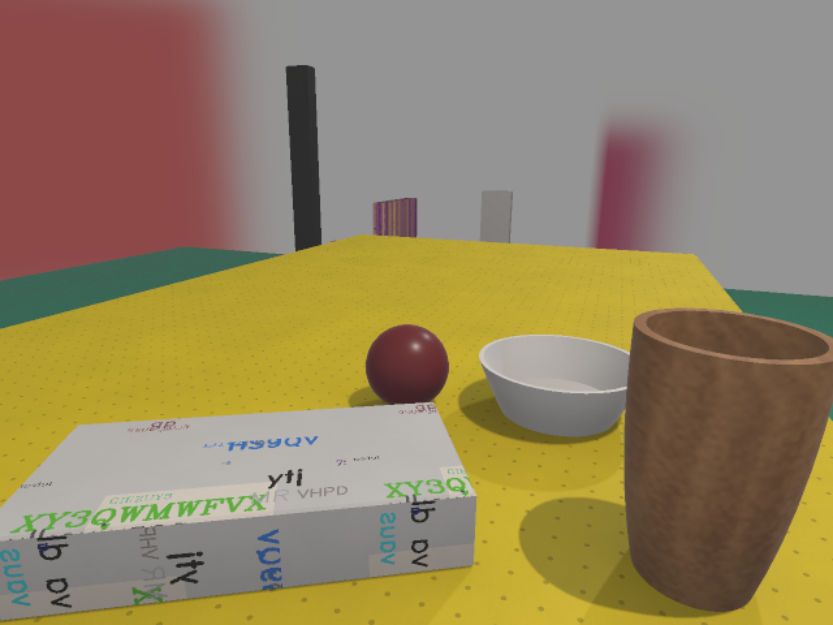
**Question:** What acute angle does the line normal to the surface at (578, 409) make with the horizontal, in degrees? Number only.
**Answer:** 24

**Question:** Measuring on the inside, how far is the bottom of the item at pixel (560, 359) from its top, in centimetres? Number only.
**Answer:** 2.2

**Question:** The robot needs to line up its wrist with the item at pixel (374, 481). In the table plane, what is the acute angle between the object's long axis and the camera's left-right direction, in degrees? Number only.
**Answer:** 10

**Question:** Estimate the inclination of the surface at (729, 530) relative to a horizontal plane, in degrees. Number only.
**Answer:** 83

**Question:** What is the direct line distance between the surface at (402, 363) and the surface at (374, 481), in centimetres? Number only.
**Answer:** 9.1

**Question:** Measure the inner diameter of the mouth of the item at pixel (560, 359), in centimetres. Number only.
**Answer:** 7.7

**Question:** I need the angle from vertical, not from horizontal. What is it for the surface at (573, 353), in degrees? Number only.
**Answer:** 23

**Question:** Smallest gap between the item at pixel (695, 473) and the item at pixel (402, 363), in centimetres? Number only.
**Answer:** 10.3

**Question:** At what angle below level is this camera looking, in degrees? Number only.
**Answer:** 16

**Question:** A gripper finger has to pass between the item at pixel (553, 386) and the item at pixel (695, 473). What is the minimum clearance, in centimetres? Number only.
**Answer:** 4.9

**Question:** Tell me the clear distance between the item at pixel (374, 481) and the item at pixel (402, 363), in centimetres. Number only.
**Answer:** 3.2

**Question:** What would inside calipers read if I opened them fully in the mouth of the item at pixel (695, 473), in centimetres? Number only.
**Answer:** 4.3

